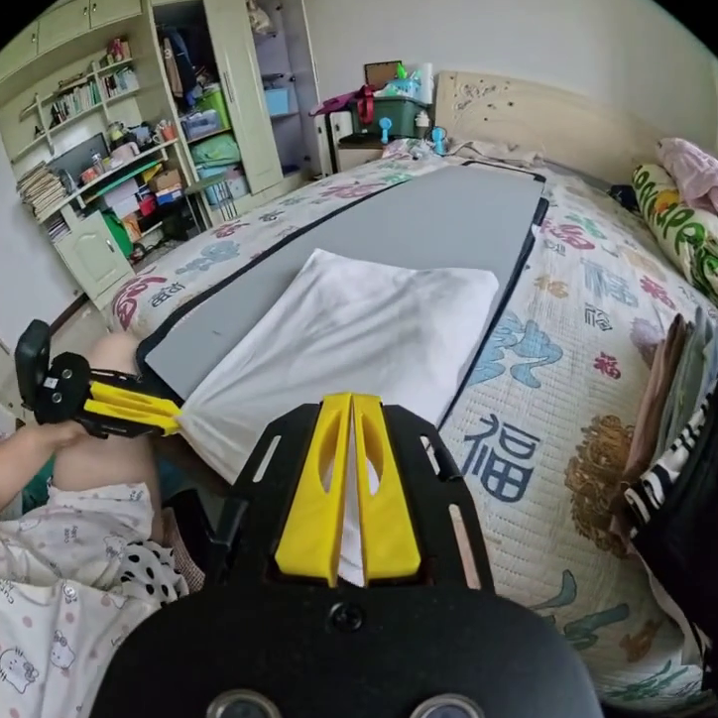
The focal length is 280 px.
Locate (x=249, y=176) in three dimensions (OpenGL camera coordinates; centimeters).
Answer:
(-108.3, 192.4, -245.2)

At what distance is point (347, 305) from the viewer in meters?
0.433

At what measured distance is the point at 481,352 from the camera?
1.323 feet

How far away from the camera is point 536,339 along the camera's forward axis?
16.34 inches

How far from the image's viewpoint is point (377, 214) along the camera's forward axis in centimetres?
74.1

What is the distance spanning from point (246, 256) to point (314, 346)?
18.53 inches

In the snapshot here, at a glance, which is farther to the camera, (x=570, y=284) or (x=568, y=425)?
(x=570, y=284)

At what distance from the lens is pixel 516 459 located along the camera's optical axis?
0.290 m

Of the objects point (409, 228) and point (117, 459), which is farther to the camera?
point (409, 228)

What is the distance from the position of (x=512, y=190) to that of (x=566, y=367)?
0.984 meters

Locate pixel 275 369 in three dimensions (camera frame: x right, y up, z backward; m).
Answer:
(-0.111, -0.012, -0.362)

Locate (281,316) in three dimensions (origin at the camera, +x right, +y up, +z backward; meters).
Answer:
(-0.122, 0.069, -0.434)

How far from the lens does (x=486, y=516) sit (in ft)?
0.827

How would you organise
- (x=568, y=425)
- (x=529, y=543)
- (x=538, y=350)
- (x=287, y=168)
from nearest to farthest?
(x=529, y=543)
(x=568, y=425)
(x=538, y=350)
(x=287, y=168)

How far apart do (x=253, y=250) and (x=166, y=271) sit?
0.291m

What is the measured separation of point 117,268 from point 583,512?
3.013m

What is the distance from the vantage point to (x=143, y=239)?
7.227ft

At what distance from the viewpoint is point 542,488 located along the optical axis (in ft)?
0.861

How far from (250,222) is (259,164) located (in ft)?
7.608

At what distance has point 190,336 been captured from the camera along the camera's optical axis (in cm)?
45.1

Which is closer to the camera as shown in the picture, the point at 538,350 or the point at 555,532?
the point at 555,532

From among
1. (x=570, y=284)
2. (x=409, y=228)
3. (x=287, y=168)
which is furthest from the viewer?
(x=287, y=168)

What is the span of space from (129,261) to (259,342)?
2830mm
